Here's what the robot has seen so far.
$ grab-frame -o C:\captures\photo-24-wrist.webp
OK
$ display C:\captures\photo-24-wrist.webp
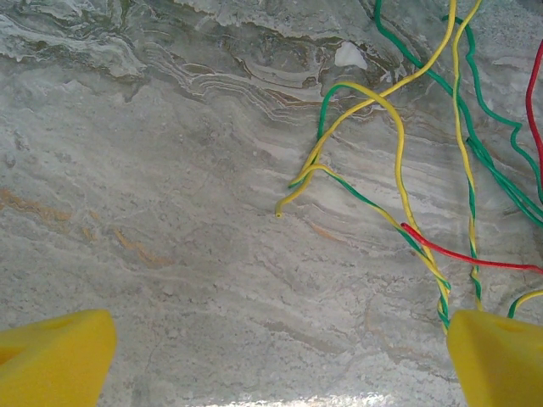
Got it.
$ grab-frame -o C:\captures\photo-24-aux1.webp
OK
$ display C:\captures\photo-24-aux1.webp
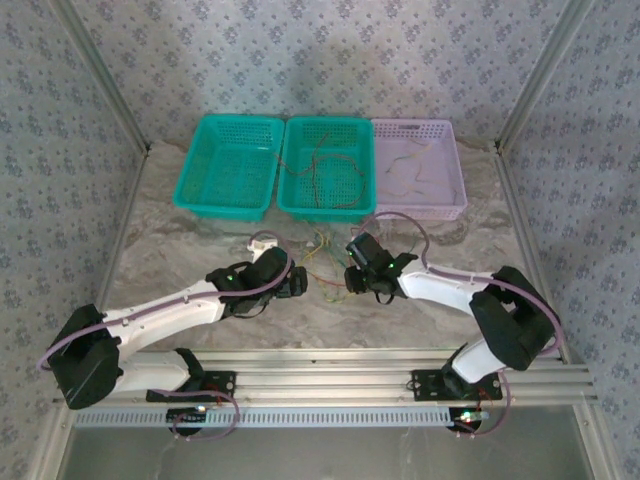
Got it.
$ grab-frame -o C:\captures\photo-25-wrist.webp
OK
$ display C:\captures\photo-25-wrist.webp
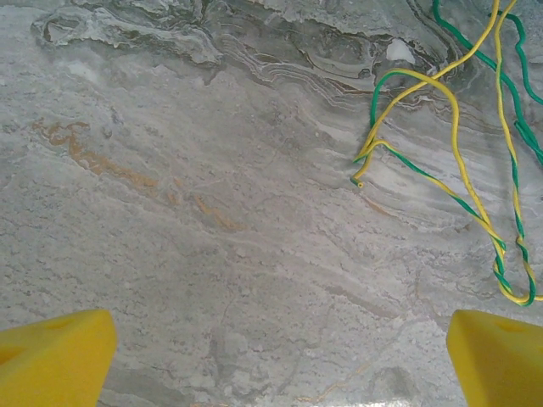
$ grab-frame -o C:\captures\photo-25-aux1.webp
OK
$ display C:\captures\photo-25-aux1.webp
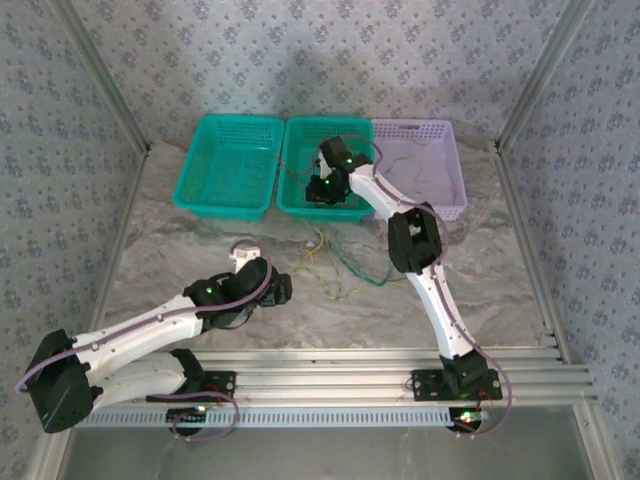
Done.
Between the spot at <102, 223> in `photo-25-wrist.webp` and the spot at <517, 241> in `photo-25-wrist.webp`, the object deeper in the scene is the spot at <517, 241> in `photo-25-wrist.webp`.
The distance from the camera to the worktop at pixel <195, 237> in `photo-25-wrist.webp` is 18cm.
